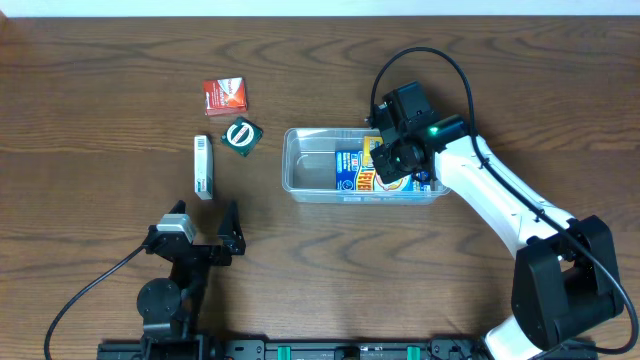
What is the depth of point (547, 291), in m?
0.439
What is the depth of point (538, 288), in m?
0.435
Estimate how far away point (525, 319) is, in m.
0.488
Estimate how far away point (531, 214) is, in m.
0.476
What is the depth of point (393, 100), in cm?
68.2
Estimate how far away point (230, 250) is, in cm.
72.1
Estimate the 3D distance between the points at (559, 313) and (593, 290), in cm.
4.9
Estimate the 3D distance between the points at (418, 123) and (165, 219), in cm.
42.0
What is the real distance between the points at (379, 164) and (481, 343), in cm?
32.2
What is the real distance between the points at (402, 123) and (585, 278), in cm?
31.9
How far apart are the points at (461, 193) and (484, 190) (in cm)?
5.5
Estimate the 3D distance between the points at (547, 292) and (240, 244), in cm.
44.3
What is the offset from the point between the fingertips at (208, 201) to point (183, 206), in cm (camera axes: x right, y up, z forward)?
-4.5, -0.9, 1.2
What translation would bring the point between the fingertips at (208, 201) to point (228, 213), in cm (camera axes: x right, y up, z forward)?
4.1, -1.7, -3.8
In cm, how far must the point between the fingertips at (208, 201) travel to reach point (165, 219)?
7.3
